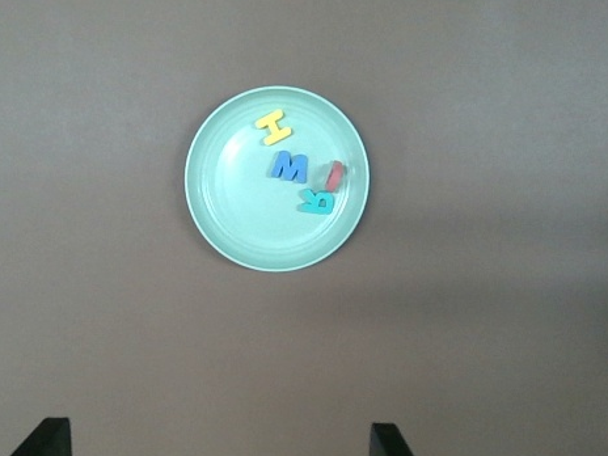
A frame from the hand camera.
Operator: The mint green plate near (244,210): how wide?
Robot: roughly 200mm
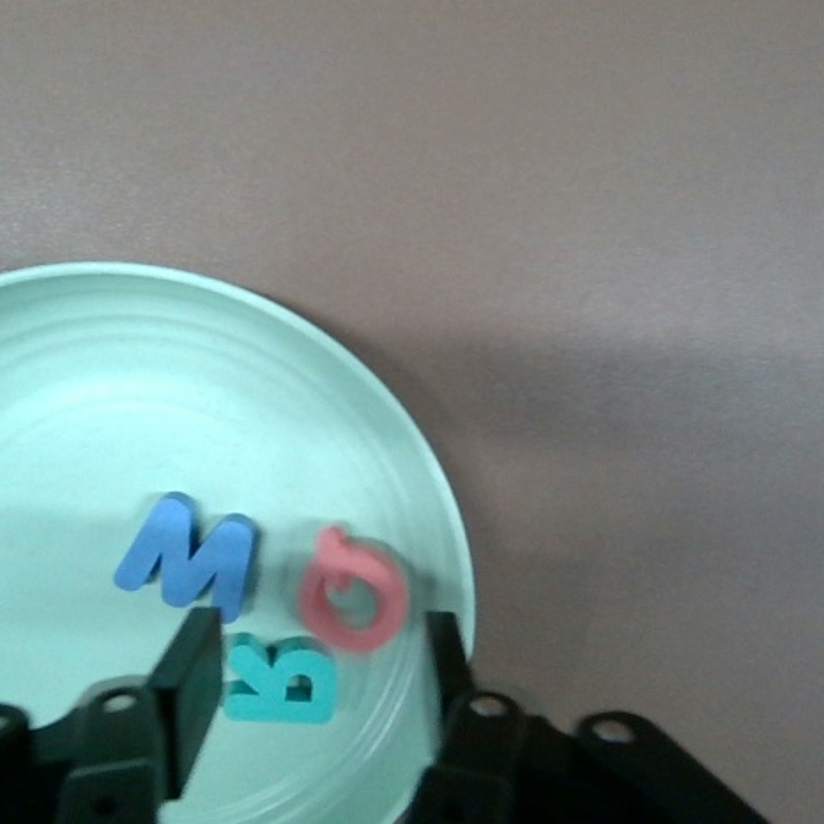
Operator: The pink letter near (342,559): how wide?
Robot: roughly 33mm
